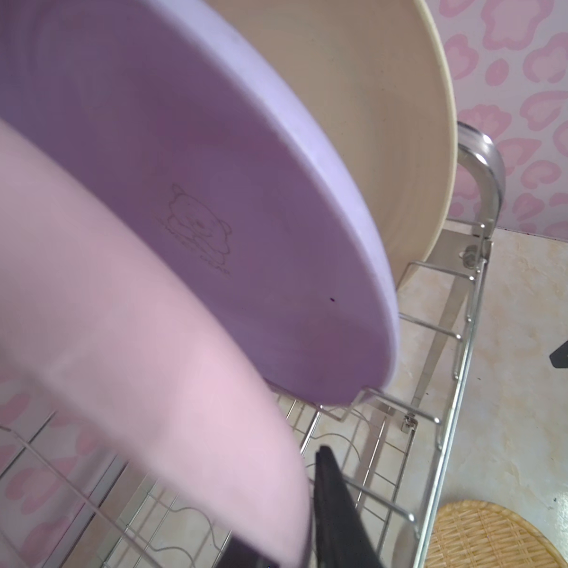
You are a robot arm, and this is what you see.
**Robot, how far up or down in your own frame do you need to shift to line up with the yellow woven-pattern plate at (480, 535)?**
down by 32.3 cm

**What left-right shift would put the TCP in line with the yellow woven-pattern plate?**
right by 21.3 cm

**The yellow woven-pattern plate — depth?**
~36.9 cm

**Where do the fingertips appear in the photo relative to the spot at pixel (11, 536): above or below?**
above

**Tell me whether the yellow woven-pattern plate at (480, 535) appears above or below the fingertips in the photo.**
below

